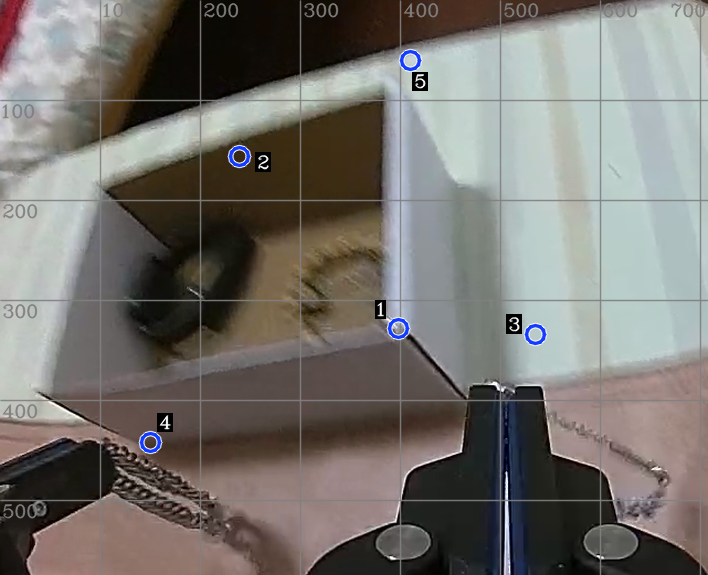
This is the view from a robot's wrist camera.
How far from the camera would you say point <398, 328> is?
0.216 m
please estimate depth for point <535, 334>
0.270 m
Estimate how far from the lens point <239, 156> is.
0.317 m
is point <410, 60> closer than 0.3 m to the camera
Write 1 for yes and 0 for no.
0
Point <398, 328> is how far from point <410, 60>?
0.227 m
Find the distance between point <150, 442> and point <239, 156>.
0.146 m
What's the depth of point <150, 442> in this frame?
0.325 m
